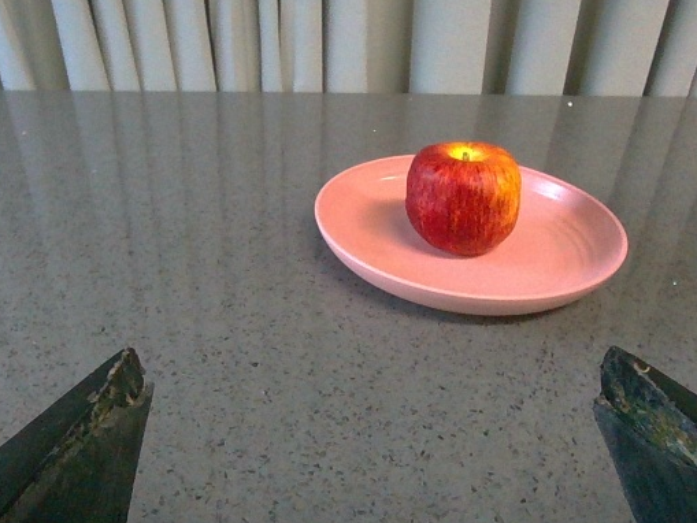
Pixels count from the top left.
the plate range from camera (metres): 0.331
estimated width of the apple (metres): 0.068
range the plate near (559, 273) to the apple near (462, 195) (metres): 0.080
the apple z-depth (metres): 0.314
